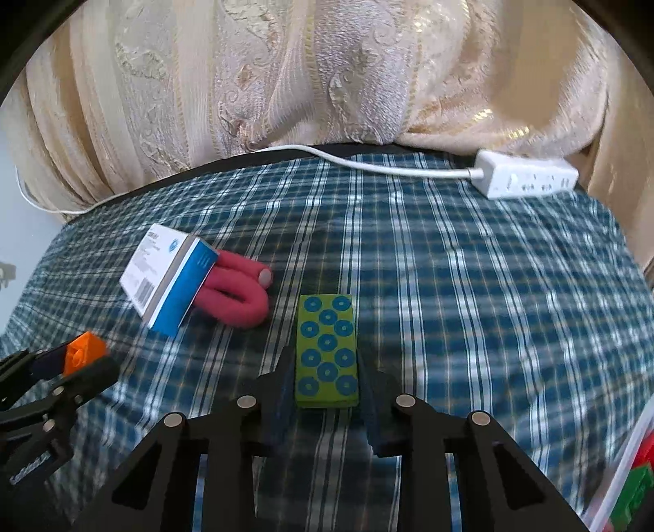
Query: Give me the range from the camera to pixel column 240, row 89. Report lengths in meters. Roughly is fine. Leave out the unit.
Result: 0.23
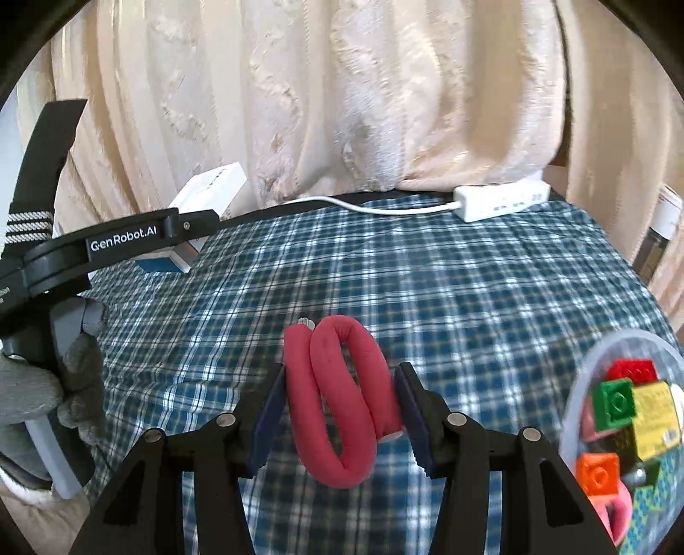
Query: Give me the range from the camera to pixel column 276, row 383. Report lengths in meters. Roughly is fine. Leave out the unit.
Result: 0.09
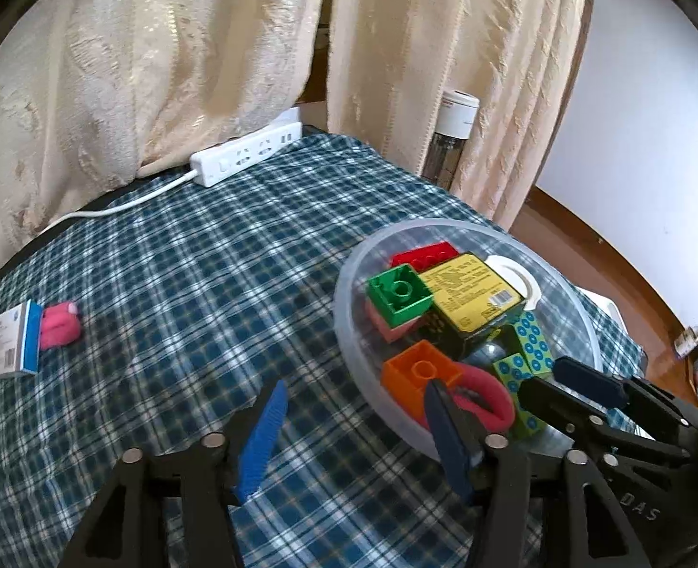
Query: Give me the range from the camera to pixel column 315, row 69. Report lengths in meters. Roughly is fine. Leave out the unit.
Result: 0.44
